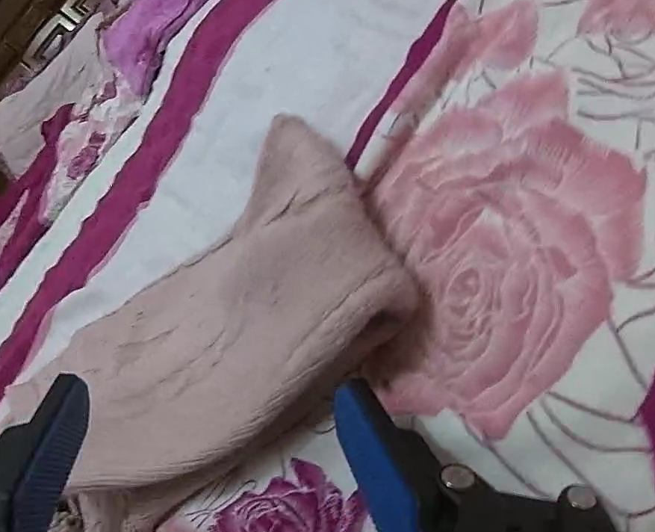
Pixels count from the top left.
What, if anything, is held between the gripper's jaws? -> The jaws are open and don't appear to be gripping anything.
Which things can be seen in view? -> Pink fabric, floral bedspread, purple cloth, gripper jaws
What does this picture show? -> A folded, dusty-pink piece of soft fabric lies on a white bedspread with floral prints and magenta stripes, with the gripper's open jaws in front.
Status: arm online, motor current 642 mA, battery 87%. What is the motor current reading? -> 642 mA
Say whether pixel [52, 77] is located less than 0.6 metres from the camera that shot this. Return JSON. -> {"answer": false}
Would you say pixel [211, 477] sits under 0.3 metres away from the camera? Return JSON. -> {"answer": true}
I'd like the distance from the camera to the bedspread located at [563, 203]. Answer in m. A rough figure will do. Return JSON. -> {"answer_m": 0.12}
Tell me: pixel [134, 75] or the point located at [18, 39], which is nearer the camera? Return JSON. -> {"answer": "pixel [134, 75]"}
